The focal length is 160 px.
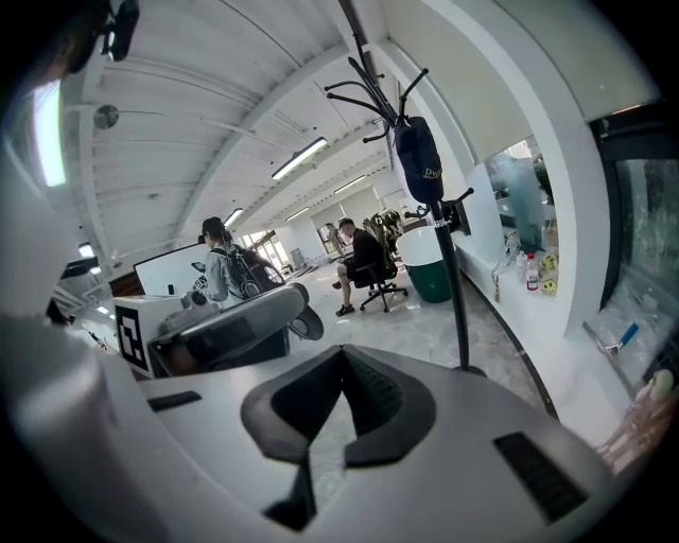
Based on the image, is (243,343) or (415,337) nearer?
(243,343)

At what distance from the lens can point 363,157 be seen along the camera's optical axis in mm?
3928

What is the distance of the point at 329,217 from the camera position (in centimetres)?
470.1

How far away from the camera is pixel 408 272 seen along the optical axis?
5.613 ft

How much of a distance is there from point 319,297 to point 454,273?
121.12 inches

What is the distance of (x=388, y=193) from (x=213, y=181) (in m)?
4.295

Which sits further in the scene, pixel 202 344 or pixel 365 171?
pixel 365 171

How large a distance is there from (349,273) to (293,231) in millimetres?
3460

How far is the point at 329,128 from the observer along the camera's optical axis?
232.0cm

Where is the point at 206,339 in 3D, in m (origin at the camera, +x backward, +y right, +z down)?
(-0.085, -0.092, 0.050)

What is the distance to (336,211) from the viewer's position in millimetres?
4629

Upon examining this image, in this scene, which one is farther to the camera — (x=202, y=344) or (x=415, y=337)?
(x=415, y=337)

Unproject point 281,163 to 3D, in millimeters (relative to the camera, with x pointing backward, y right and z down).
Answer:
(-2829, -1196, -2105)

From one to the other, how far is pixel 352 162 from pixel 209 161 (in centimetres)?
354.3

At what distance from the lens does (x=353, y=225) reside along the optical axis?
6.966ft

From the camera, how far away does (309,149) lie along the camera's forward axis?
7.230 ft

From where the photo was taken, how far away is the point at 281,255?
488.5 centimetres

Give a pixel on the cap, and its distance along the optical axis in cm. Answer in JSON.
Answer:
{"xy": [419, 160], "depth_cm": 38.9}
